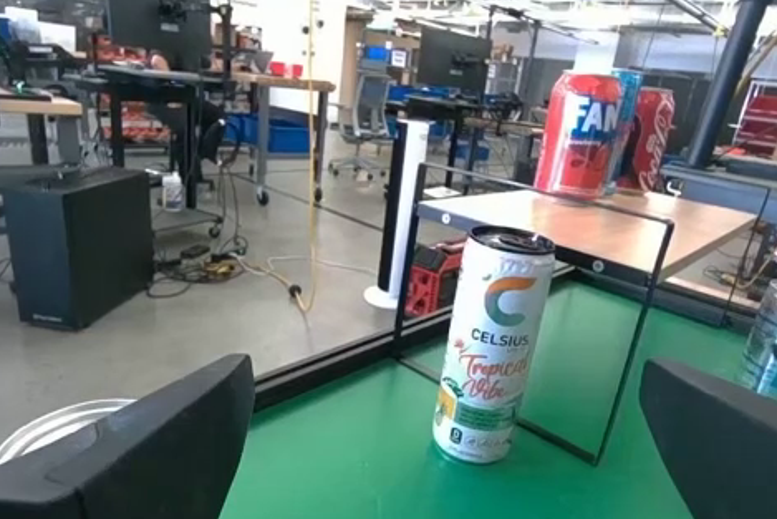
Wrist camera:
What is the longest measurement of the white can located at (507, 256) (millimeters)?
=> 159 mm.
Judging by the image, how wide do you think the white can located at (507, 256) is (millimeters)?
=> 54 mm.
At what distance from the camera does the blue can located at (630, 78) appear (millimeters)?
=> 517 mm.
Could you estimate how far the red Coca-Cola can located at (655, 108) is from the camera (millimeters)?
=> 621 mm.
